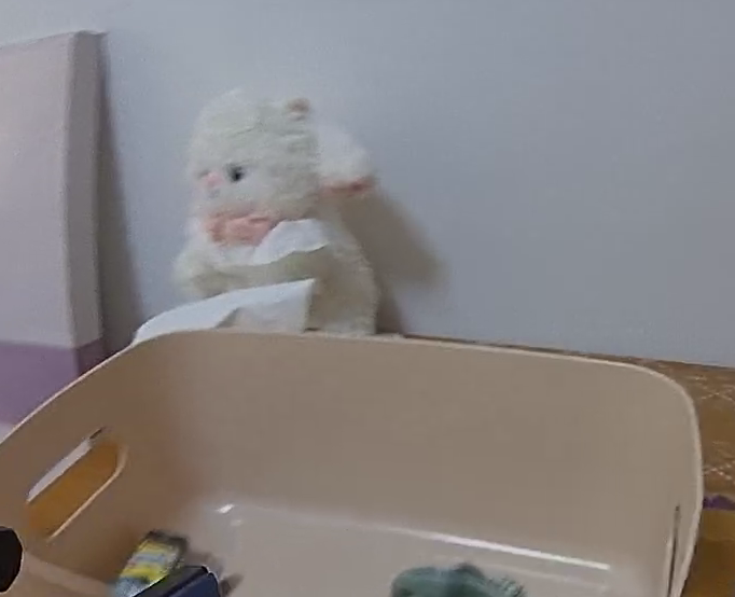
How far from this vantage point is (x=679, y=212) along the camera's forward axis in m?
0.587

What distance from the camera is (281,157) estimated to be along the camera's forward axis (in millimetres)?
595

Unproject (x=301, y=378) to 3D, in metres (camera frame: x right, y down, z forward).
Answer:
(-0.036, 0.043, 0.436)

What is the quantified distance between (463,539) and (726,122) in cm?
36.4

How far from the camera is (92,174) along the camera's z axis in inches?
29.60

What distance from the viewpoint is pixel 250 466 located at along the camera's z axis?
0.467 meters

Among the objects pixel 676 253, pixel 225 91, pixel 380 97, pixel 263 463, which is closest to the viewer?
pixel 263 463

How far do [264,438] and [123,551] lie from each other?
105 millimetres

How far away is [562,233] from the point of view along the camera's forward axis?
0.632 m

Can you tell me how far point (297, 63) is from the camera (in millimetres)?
669

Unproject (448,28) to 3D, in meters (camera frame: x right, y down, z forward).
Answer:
(0.059, -0.214, 0.610)

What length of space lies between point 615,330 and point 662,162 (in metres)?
0.147

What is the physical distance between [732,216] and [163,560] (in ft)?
1.544

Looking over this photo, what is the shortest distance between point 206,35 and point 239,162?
0.174m

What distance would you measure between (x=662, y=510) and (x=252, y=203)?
1.232 feet

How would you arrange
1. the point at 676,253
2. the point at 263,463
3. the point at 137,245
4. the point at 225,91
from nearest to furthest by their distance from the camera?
1. the point at 263,463
2. the point at 676,253
3. the point at 225,91
4. the point at 137,245

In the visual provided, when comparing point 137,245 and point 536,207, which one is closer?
point 536,207

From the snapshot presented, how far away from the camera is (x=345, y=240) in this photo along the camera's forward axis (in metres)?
0.641

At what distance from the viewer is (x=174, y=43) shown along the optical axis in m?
0.709

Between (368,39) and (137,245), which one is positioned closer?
(368,39)

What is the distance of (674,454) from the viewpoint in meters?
0.339

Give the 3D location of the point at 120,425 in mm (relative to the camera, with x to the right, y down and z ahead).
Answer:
(-140, 67, 432)

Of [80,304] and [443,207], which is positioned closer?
[443,207]
